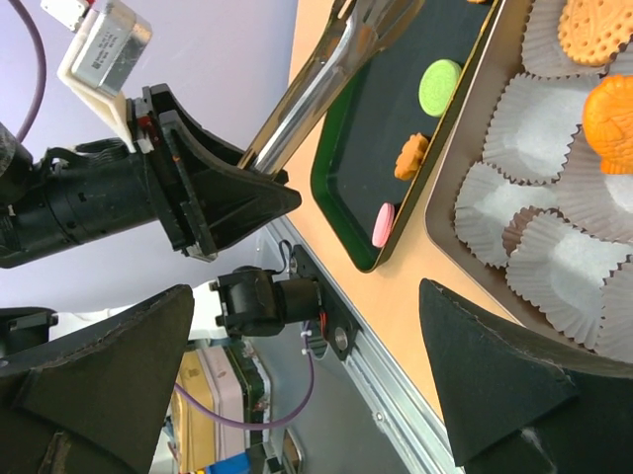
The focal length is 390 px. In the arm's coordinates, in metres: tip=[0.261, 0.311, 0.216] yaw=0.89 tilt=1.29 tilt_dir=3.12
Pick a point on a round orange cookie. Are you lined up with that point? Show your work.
Round orange cookie: at (607, 116)
Going straight down, the gripper lands at: (591, 268)
Offset right in the picture: about 0.031 m
Offset up in the picture: about 0.074 m
Picture right, in the arm's axes = (cos(yaw), sin(yaw)) = (cos(0.89), sin(0.89)) = (0.629, 0.777)
Picture up, in the arm's axes = (-sin(yaw), cos(yaw)) = (-0.777, 0.629)
Move = offset right * picture right + offset up * picture up = 0.031 * (0.629, 0.777) + 0.074 * (-0.777, 0.629) = (-0.038, 0.071) m
Goal = tip + move = (0.261, 0.311) + (-0.038, 0.071) = (0.223, 0.382) m
Length of the move = sqrt((-0.038)^2 + 0.071^2) = 0.081 m
Lined up (within 0.02 m)? 0.081 >= 0.02, so no
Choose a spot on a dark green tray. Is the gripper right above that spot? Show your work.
Dark green tray: at (372, 118)
Going straight down, the gripper lands at: (591, 268)
Offset right in the picture: about -0.221 m
Offset up in the picture: about 0.145 m
Picture right, in the arm's axes = (cos(yaw), sin(yaw)) = (cos(0.89), sin(0.89)) = (0.629, 0.777)
Picture up, in the arm's axes = (-sin(yaw), cos(yaw)) = (-0.777, 0.629)
Move = offset right * picture right + offset up * picture up = -0.221 * (0.629, 0.777) + 0.145 * (-0.777, 0.629) = (-0.252, -0.081) m
Goal = tip + move = (0.261, 0.311) + (-0.252, -0.081) = (0.009, 0.230) m
Length of the move = sqrt((-0.252)^2 + (-0.081)^2) = 0.265 m
Lined up (within 0.02 m)? 0.265 >= 0.02, so no
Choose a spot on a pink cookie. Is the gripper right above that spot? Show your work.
Pink cookie: at (388, 211)
Going straight down, the gripper lands at: (591, 268)
Offset right in the picture: about -0.178 m
Offset up in the picture: about 0.043 m
Picture right, in the arm's axes = (cos(yaw), sin(yaw)) = (cos(0.89), sin(0.89)) = (0.629, 0.777)
Picture up, in the arm's axes = (-sin(yaw), cos(yaw)) = (-0.777, 0.629)
Move = offset right * picture right + offset up * picture up = -0.178 * (0.629, 0.777) + 0.043 * (-0.777, 0.629) = (-0.145, -0.111) m
Goal = tip + move = (0.261, 0.311) + (-0.145, -0.111) = (0.116, 0.200) m
Length of the move = sqrt((-0.145)^2 + (-0.111)^2) = 0.183 m
Lined up (within 0.02 m)? 0.183 >= 0.02, so no
